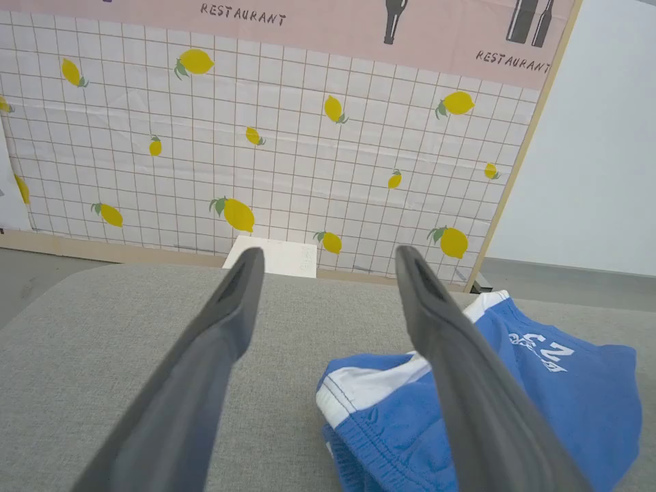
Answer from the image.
- distance from the point at 146,24 to the point at 372,458?
A) 178.3 cm B) 85.8 cm
- B
- How far is the point at 323,316 from the point at 405,400?
A) 9.0 cm B) 14.4 cm
- B
- distance from camera to the point at 395,195?
A) 167.1 cm B) 87.9 cm
- B
- Please compare the point at 465,339 and the point at 146,24 and say which is nearer to the camera.
A) the point at 146,24 B) the point at 465,339
- B
- Give me the range from the camera to the point at 405,400.
A) 22.7 cm B) 47.9 cm
- A
- What distance separates the point at 372,458 from the camera?
A) 19.7 cm B) 30.2 cm C) 46.3 cm
- A
- Is the point at 323,316 more in the foreground than the point at 367,439?
A) No B) Yes
- A
